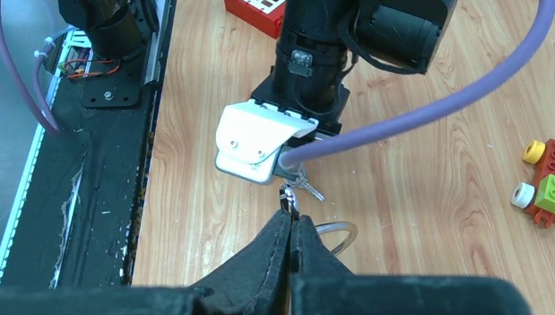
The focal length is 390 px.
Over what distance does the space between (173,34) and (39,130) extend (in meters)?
0.214

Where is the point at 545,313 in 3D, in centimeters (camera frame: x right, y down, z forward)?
(26.7, 15.5, 35.3)

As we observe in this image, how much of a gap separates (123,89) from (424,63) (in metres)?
0.386

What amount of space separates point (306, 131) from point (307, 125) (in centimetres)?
1.0

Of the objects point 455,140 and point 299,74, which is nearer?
point 299,74

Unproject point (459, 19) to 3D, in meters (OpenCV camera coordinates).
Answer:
(0.274, -0.207, 0.563)

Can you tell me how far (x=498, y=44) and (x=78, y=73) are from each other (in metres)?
0.580

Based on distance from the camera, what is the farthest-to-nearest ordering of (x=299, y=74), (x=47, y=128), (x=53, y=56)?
(x=53, y=56), (x=47, y=128), (x=299, y=74)

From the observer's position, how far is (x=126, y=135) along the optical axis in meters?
0.478

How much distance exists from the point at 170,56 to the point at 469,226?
1.434 feet

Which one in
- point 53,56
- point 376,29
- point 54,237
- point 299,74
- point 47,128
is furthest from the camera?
point 53,56

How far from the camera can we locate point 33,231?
0.420 metres

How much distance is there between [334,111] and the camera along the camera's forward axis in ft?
1.057

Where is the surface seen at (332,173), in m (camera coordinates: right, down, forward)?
(0.064, 0.019, 0.442)

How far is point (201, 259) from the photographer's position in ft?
1.309

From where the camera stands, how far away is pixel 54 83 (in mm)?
523

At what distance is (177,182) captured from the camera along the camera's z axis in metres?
0.445

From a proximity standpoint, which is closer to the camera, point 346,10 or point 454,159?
point 346,10

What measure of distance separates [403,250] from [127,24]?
1.384 feet

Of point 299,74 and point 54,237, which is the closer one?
point 299,74

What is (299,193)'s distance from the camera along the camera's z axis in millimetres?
431

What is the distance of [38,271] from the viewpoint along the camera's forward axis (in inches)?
15.67

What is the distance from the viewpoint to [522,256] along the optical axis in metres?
0.383
